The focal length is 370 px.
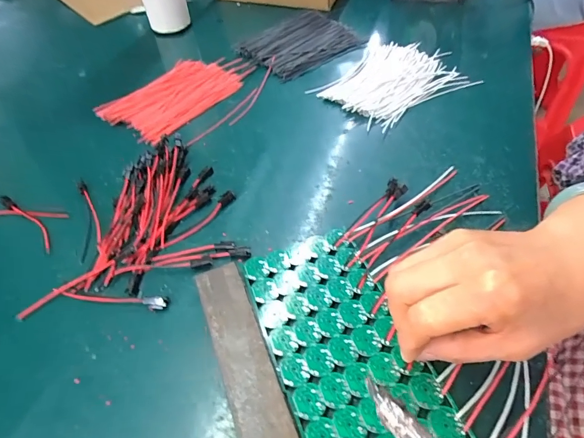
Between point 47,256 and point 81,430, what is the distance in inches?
6.43

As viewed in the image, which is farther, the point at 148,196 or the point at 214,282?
the point at 148,196

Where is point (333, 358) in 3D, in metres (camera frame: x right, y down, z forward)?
(0.029, 0.097, 0.257)

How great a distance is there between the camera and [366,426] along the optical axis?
0.231 m

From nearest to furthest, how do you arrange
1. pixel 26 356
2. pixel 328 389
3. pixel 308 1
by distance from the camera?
pixel 328 389
pixel 26 356
pixel 308 1

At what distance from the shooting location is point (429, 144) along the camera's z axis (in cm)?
39.4

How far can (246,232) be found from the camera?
1.112 ft

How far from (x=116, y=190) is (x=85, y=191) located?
0.102 feet

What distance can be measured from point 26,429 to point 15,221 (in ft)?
0.674

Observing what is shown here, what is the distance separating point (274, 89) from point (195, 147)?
0.138 m

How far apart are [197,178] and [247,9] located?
402 millimetres

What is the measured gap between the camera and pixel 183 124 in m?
0.451

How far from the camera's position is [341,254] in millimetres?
309

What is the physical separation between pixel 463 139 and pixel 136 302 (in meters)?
0.365

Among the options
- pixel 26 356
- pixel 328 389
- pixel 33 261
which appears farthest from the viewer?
pixel 33 261

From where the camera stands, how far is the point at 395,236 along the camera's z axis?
31.7 cm

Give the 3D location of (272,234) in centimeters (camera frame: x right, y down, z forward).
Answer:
(-1.8, 1.4, 33.2)

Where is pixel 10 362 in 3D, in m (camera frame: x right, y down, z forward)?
(-0.209, 0.106, 0.272)

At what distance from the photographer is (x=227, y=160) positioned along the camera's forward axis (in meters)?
0.407

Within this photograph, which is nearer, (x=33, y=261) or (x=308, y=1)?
(x=33, y=261)

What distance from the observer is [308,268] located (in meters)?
0.303

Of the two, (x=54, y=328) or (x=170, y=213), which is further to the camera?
(x=170, y=213)

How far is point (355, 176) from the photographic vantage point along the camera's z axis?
0.374 metres
